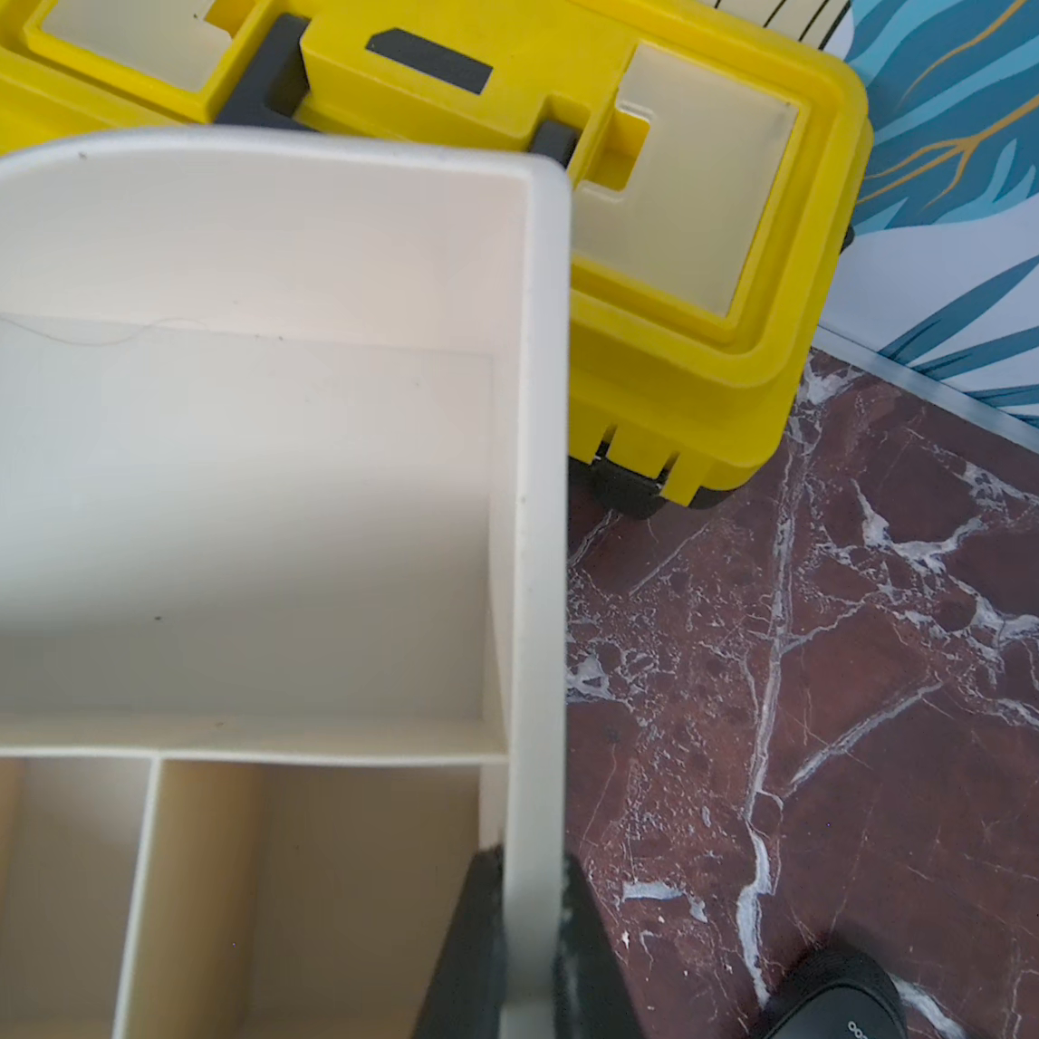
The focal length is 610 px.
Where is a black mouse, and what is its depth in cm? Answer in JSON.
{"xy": [829, 1035], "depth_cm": 31.3}
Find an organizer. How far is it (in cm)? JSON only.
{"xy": [116, 477], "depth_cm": 14.5}
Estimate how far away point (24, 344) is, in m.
0.147
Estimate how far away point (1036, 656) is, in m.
0.387
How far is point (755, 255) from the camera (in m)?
0.227
